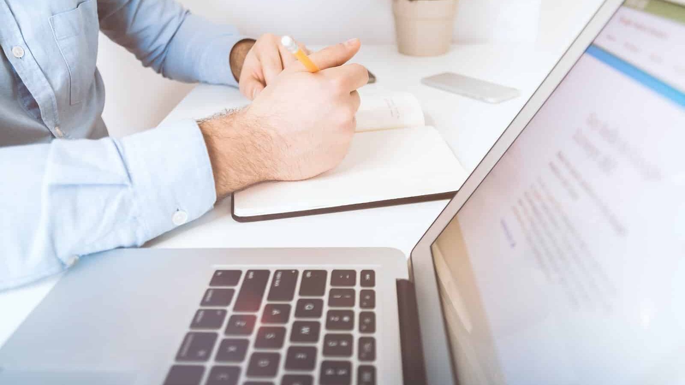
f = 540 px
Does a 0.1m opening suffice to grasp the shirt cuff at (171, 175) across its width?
yes
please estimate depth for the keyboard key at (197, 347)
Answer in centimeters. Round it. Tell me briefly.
Seen from the camera, the keyboard key at (197, 347) lies at a depth of 28cm.
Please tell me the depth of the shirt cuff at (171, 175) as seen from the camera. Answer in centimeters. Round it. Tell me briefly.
The shirt cuff at (171, 175) appears at a camera distance of 38cm.
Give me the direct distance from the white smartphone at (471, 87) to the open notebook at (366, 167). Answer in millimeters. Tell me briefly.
The white smartphone at (471, 87) and the open notebook at (366, 167) are 241mm apart.
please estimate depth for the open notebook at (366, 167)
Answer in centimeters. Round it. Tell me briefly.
The camera is separated from the open notebook at (366, 167) by 44cm.
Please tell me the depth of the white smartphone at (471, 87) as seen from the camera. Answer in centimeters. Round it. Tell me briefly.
From where the picture was taken, the white smartphone at (471, 87) is about 62cm away.
